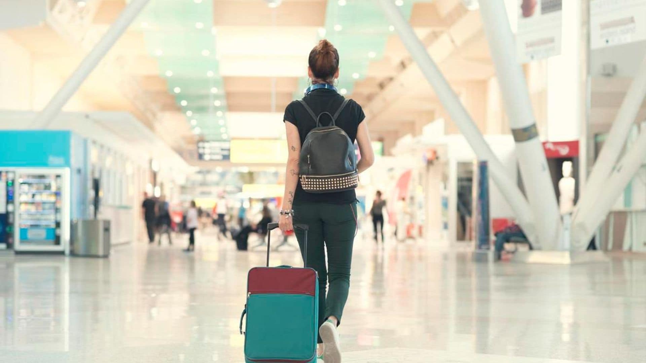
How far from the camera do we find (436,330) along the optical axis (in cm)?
641

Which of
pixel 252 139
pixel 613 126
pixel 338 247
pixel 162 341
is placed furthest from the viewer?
pixel 252 139

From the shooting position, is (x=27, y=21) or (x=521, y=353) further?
(x=27, y=21)

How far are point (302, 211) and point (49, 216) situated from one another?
53.8ft

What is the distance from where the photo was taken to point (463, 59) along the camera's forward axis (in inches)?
1150

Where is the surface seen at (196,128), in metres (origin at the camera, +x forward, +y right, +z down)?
(43.56, -6.25, -2.62)

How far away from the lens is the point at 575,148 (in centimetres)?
2423

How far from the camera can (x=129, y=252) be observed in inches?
861

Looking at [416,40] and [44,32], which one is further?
[44,32]

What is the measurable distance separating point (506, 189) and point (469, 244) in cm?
1093

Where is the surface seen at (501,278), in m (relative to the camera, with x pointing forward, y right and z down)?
(12.51, 2.53, 1.38)

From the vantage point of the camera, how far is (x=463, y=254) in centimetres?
2231

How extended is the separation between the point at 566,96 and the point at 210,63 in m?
11.0

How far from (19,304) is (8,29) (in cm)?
1376

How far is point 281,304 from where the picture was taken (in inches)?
162

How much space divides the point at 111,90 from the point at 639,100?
22.0 metres

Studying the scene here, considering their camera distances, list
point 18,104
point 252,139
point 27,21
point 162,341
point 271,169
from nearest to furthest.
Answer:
point 162,341 < point 27,21 < point 18,104 < point 252,139 < point 271,169

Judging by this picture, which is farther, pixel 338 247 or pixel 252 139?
pixel 252 139

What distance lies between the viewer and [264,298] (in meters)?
4.12

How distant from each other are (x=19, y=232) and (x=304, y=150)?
54.2 ft

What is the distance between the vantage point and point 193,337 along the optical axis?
588 centimetres

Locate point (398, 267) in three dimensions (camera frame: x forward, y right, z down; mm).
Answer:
(15453, 1325, 1502)

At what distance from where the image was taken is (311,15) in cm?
2612
